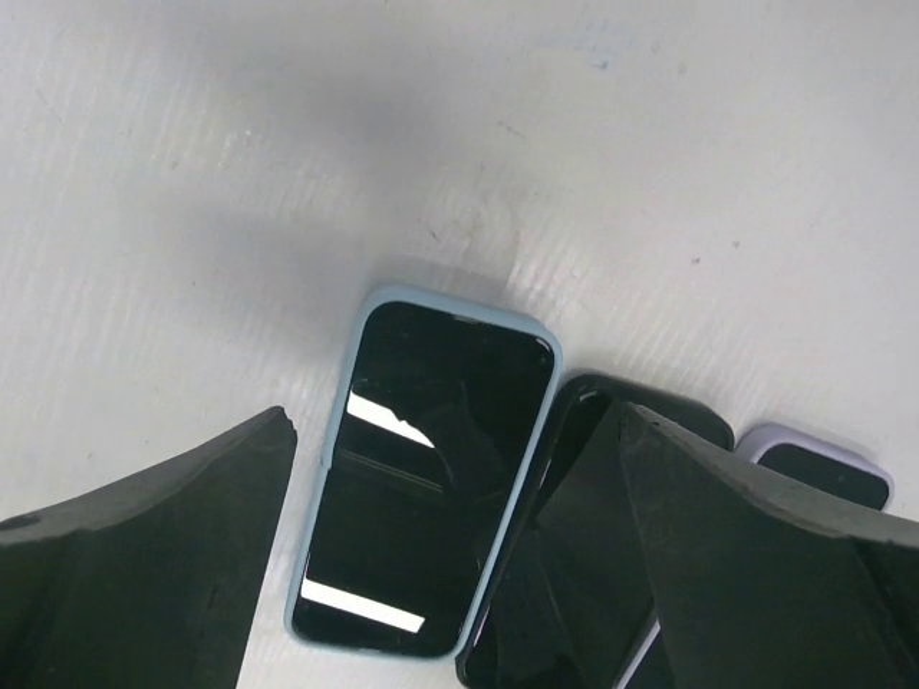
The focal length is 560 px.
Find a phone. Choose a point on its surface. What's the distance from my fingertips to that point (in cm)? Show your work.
Where the fingertips would meet: pixel (455, 418), depth ≈ 14.9 cm
Phone: pixel (448, 381), depth ≈ 20.3 cm
Forward = object depth - fingertip depth = 20.3 - 14.9 = 5.4 cm
Right of the fingertips ≈ -0.3 cm
Down from the fingertips ≈ -0.7 cm
Straight-line distance = √(forward² + right² + down²) = √(5.4² + (-0.3)² + (-0.7)²) = 5.5 cm
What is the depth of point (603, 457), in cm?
22.1
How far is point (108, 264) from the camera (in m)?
0.183
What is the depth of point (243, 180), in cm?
18.1
